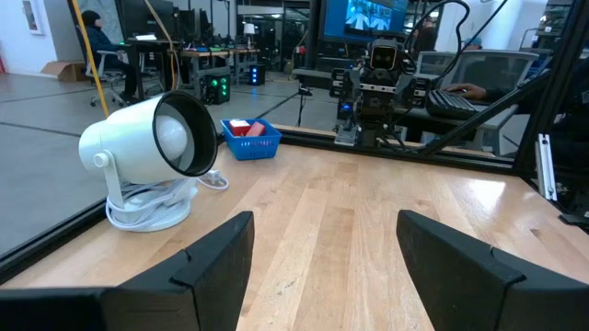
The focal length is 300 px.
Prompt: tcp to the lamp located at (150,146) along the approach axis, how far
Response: 219 millimeters

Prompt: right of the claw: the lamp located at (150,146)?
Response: No

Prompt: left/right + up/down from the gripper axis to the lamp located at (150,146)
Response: 172 millimeters left; 34 millimeters down

